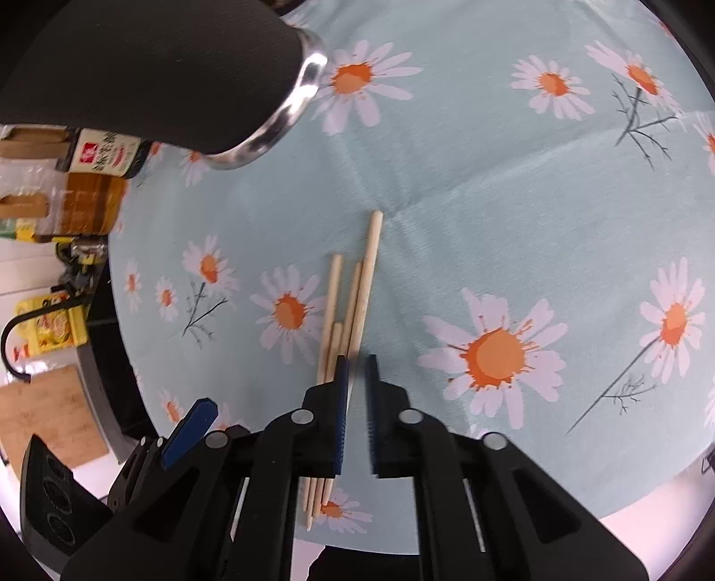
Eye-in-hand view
How far is the spot at [482, 171] from me, looking through this camera (centimeters)?
It's about 10 centimeters away.
I need to know which is nearer the camera, the spot at [483, 244] or the spot at [263, 334].
The spot at [483, 244] is nearer the lens.
Does the spot at [323, 145] fall at a range of less than 7 centimeters from the camera?
Nope
From the camera's point of view, is the spot at [396, 76] more than 20 centimeters away?
Nope
How far back from the lens is the spot at [536, 481] (centimeters)?
That's 4 centimeters.
How far is the spot at [548, 218] from me, looking through this camera (centimeters)?
The depth is 9 centimeters.
